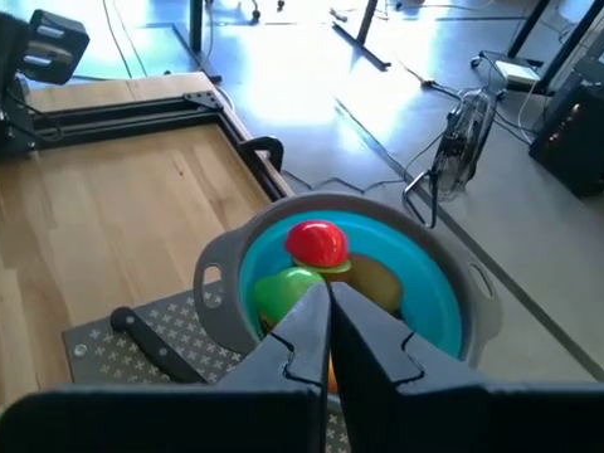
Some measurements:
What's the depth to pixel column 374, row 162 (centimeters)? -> Pixel column 374, row 162 sits about 230.5 cm away.
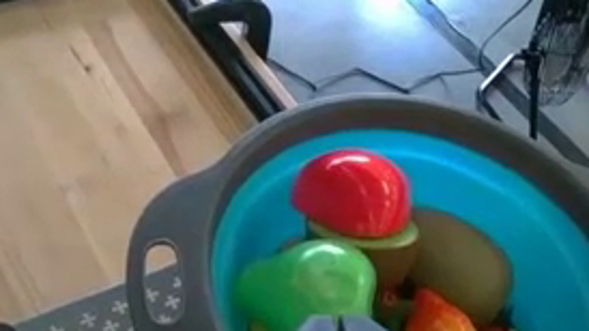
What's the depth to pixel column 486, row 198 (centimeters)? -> Pixel column 486, row 198 sits about 35.5 cm away.
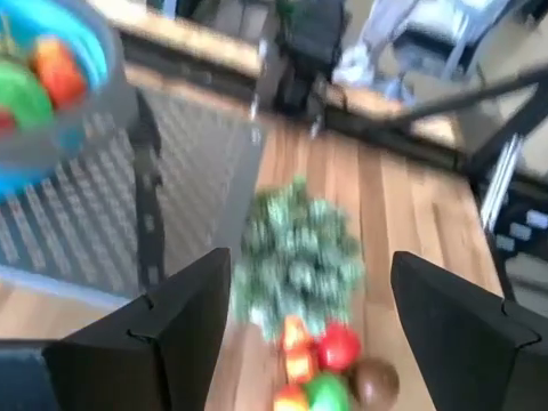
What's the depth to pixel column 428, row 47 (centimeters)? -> Pixel column 428, row 47 sits about 203.3 cm away.
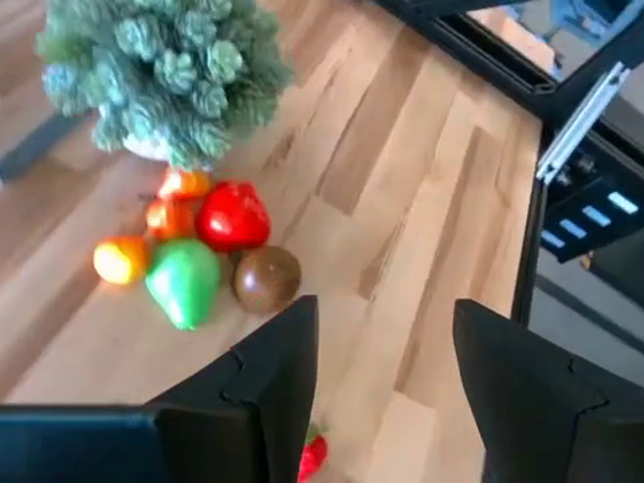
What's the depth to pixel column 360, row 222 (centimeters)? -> Pixel column 360, row 222 sits about 38.9 cm away.
